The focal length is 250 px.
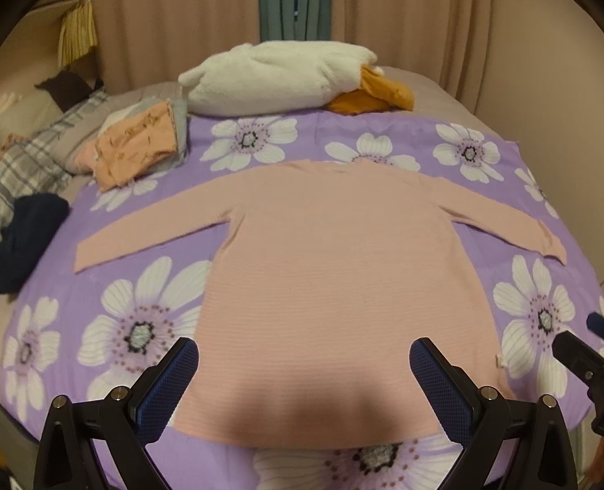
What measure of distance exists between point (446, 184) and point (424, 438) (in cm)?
47.5

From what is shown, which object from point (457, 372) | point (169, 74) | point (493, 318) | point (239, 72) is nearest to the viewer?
point (457, 372)

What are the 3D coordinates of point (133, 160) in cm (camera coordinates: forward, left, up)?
(50.9, 42.4, 22.5)

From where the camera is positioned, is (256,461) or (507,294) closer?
(256,461)

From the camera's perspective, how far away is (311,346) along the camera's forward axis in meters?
0.256

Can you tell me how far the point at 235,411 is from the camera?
205 millimetres

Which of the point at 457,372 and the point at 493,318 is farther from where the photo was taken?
the point at 493,318

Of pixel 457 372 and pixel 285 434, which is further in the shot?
pixel 285 434

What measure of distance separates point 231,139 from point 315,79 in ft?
0.846

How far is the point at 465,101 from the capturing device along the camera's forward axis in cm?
112.2

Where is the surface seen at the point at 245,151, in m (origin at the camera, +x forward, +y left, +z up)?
(0.572, 0.136, 0.229)

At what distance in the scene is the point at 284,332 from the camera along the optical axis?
26.9cm

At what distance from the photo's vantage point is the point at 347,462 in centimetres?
17.0

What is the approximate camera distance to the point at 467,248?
1.149 feet

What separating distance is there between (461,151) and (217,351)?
0.722 meters

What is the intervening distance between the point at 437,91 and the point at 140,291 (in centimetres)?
131.7

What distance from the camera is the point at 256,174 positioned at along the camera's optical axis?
19.31 inches

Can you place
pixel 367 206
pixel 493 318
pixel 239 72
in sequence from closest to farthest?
pixel 493 318 → pixel 367 206 → pixel 239 72

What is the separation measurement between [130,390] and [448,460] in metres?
0.289

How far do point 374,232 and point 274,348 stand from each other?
22.4cm

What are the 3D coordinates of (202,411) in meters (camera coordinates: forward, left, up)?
(0.201, 0.103, -0.167)

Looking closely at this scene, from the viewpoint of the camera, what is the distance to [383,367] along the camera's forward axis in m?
0.237

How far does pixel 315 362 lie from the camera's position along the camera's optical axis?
0.244m
